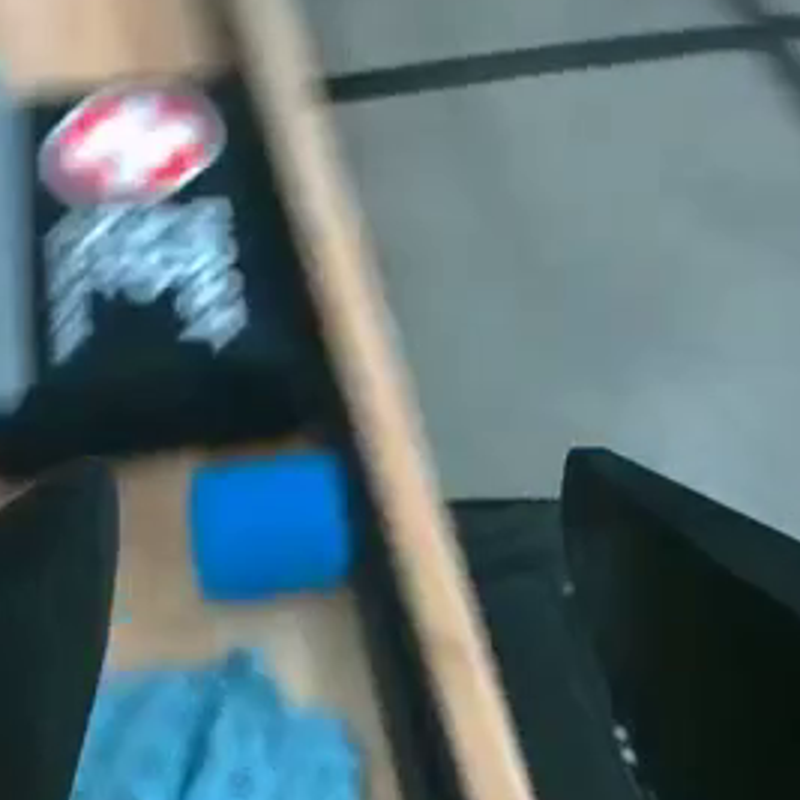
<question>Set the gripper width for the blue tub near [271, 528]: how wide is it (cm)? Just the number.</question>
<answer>5.4</answer>
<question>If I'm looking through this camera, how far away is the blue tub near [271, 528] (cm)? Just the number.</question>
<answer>34.0</answer>
